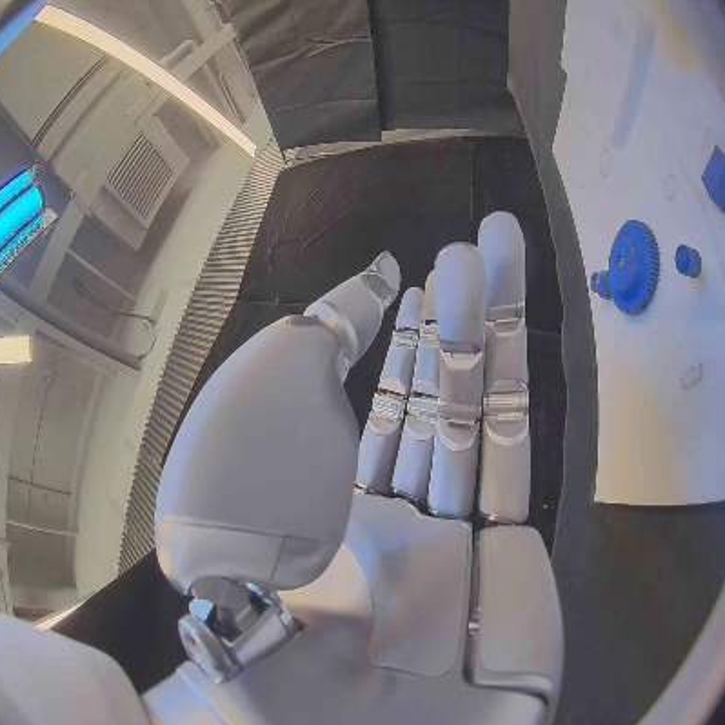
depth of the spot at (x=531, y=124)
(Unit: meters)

About 0.319 meters.

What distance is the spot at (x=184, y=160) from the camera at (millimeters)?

About 1538 millimeters.

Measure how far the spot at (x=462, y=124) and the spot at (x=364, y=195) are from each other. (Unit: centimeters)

About 57.5 centimeters.

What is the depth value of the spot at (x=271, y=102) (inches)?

About 39.8 inches.

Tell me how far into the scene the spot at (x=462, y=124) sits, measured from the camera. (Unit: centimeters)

About 93.0 centimeters.

